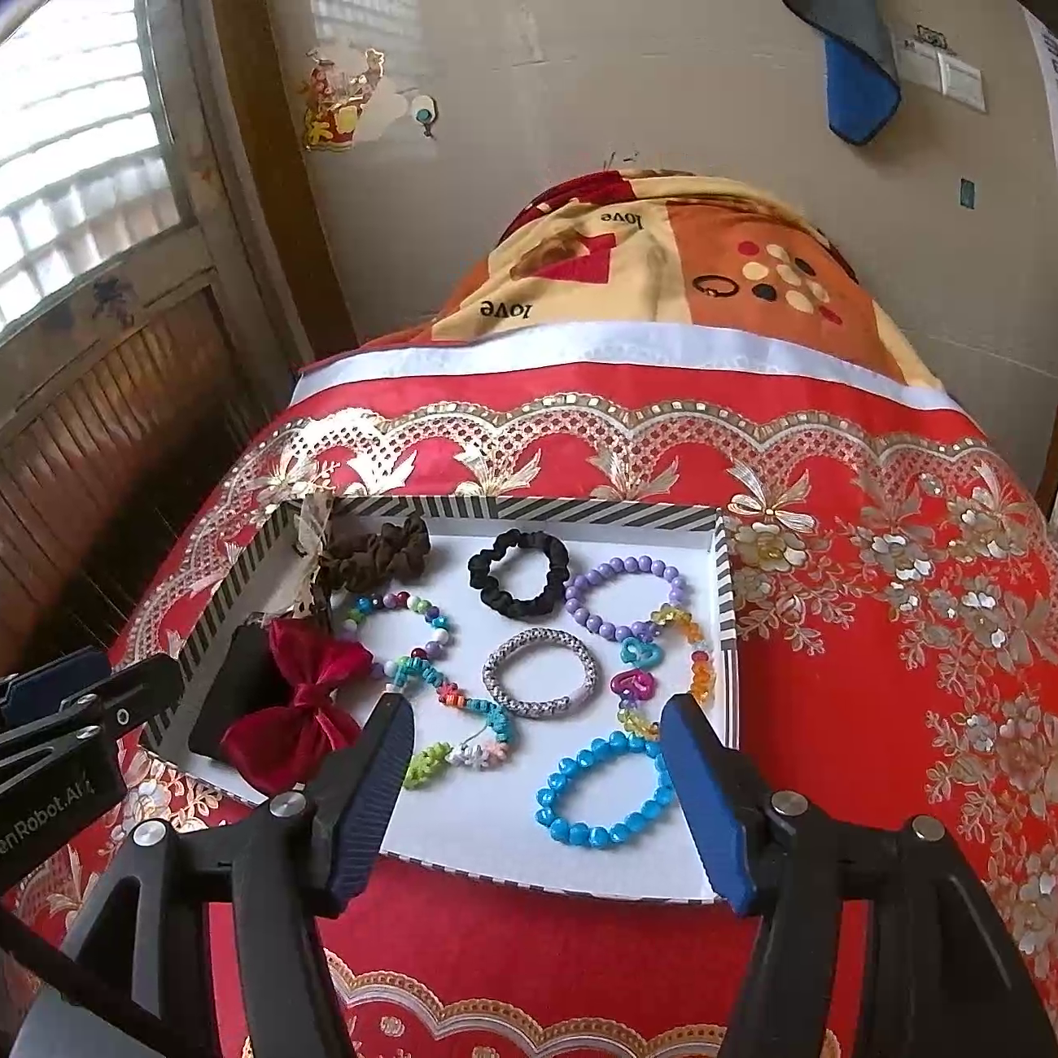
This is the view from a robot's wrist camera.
If a caption for this image read 'the dark red bow is on the right, the black scrunchie is on the left', would the caption contain an error? Yes.
Seen from the camera, is the motion left or right when the hand shifts sideways from where the dark red bow is to where the black scrunchie is? Right.
